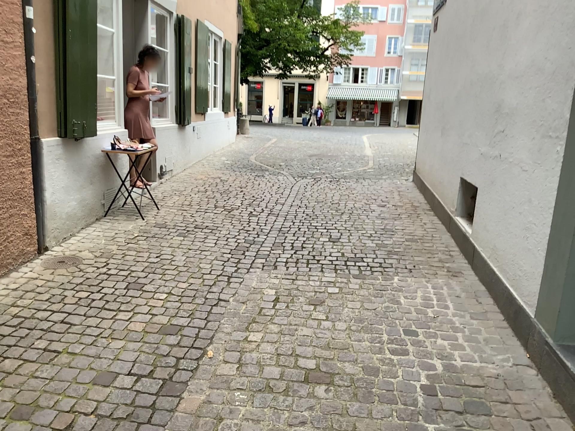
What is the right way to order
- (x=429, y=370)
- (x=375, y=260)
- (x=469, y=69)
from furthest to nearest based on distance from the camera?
(x=469, y=69)
(x=375, y=260)
(x=429, y=370)

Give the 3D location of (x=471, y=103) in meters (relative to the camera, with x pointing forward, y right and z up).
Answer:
(4.13, 1.64, 0.97)

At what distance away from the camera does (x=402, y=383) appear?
227 centimetres

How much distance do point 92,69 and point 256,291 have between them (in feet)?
7.63

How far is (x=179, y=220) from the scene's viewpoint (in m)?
4.80

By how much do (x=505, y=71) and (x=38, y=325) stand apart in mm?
3363

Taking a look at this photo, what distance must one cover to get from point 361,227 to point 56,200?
281 centimetres

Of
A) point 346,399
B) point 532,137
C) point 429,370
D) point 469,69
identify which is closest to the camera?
point 346,399

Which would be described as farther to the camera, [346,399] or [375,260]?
[375,260]

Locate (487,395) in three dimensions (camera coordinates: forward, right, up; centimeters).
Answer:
(220, 94, -83)

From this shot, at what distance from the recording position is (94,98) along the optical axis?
4.07 meters

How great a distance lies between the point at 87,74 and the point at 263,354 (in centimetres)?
282

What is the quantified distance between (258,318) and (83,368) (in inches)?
39.3

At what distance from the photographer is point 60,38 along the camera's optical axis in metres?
3.71

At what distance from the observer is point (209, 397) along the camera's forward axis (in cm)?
214

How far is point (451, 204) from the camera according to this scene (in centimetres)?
473

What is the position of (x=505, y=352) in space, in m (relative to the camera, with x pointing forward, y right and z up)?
(2.57, 1.20, -0.74)

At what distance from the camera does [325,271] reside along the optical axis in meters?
3.65

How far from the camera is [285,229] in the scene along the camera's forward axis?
4711mm

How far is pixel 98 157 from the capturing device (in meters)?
4.48

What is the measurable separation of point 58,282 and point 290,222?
2.38 metres

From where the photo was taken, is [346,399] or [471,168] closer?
[346,399]

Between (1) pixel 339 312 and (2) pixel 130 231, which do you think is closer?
(1) pixel 339 312
